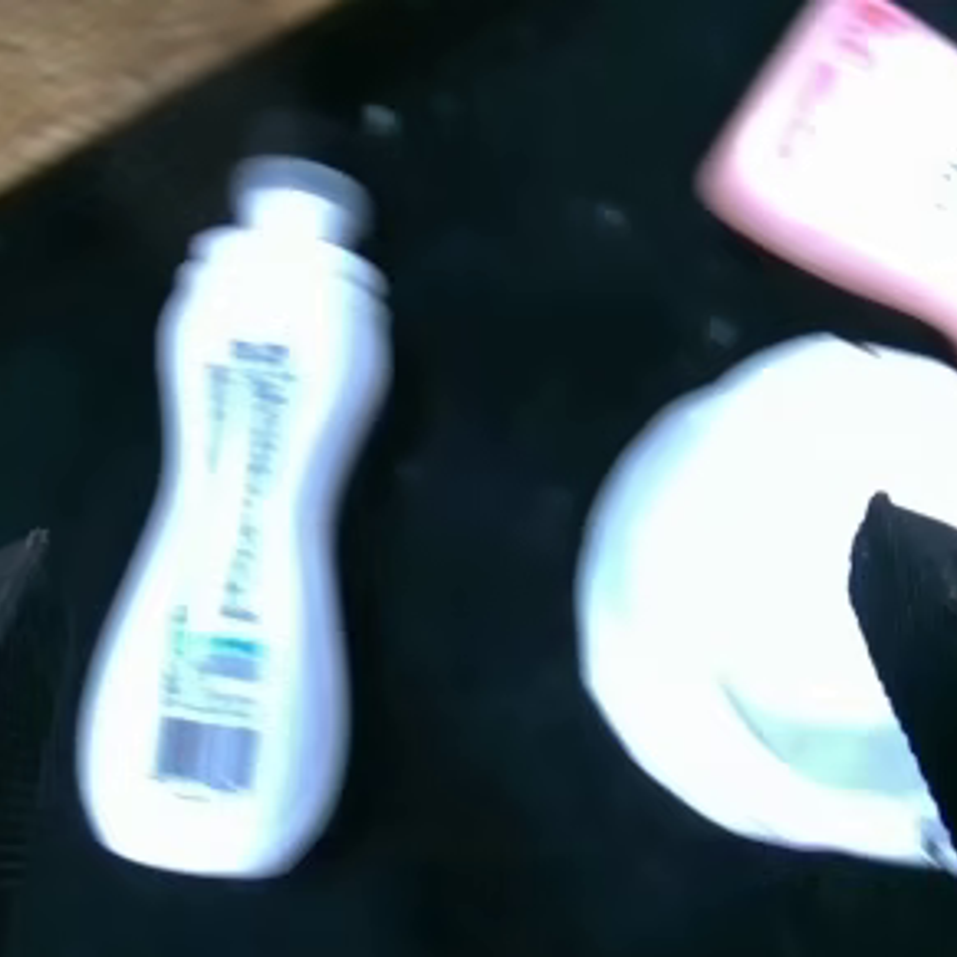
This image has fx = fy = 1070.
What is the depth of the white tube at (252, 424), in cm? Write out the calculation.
True size ≈ 13.6 cm
Edge pixels: (197, 872), (285, 160)
Size in pixels = √((285 - 197)² + (872 - 160)²) = 717 px
Depth = focal length × true size / size in pixels = 1070 × 13.6 / 717 = 20.3 cm
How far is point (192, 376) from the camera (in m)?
0.200
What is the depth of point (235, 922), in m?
0.222
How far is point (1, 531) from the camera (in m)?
0.228
